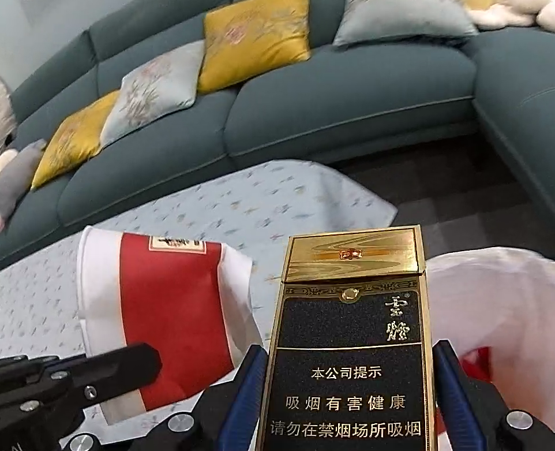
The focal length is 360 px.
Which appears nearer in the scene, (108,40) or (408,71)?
(408,71)

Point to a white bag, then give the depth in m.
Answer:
(550, 338), 0.251 m

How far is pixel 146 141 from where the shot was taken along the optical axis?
41.16 inches

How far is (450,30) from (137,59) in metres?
1.223

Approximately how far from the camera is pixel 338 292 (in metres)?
0.117

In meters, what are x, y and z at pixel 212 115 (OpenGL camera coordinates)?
(-0.200, 0.322, -1.011)

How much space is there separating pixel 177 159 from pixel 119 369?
917mm

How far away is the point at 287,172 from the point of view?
516mm

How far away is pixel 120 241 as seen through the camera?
146 millimetres

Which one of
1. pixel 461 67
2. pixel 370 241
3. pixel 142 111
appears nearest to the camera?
pixel 370 241

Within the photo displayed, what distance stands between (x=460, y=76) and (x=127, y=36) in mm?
1380

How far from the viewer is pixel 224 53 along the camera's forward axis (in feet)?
3.635

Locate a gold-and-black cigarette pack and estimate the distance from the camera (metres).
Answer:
(351, 355), 0.099 metres

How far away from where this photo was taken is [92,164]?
112.8 cm

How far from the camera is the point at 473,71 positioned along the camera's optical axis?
0.767 metres

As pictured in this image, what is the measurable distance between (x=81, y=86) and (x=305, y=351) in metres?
1.810

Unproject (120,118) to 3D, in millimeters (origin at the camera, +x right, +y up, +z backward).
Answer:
(-569, 383, -1148)

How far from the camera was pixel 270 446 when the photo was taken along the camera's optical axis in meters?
0.089

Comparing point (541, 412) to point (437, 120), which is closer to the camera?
point (541, 412)
